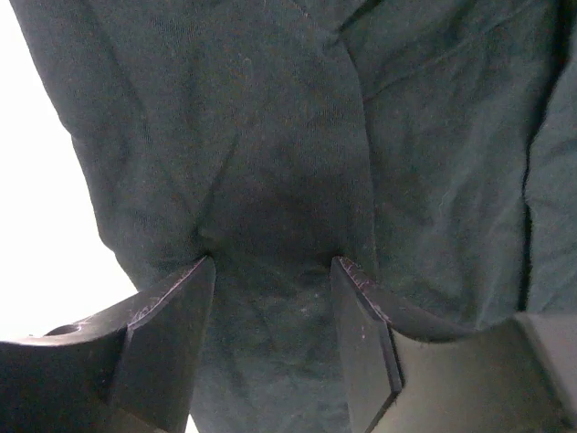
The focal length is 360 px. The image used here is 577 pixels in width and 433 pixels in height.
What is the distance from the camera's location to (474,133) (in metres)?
0.14

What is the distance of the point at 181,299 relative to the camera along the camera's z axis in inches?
4.19

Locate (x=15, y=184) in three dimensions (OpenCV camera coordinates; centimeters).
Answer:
(-10.3, -1.2, 13.3)

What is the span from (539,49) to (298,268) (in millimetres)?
121

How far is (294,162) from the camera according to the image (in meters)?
0.13

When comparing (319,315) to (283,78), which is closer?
(283,78)

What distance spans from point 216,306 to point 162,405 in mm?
62

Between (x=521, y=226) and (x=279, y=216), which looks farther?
(x=521, y=226)

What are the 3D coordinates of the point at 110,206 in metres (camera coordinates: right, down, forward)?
(-0.066, -0.004, 0.130)

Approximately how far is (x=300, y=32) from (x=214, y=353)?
0.13 meters

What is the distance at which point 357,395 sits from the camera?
0.10m

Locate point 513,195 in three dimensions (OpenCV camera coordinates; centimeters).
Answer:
(9.9, -0.9, 15.6)

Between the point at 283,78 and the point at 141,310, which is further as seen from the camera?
the point at 283,78

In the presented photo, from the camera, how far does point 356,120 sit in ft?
0.42

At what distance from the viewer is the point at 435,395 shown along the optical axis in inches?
2.17

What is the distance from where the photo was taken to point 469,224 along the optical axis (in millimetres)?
158

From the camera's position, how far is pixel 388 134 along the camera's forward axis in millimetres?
140

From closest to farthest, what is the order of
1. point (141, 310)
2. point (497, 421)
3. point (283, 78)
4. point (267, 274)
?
point (497, 421) < point (141, 310) < point (283, 78) < point (267, 274)

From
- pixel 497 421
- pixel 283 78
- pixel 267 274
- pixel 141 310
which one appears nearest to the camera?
pixel 497 421

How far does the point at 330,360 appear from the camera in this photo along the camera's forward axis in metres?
0.17

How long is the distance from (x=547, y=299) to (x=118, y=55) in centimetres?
21.6

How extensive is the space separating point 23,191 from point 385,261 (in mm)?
149

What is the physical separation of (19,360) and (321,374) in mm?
146
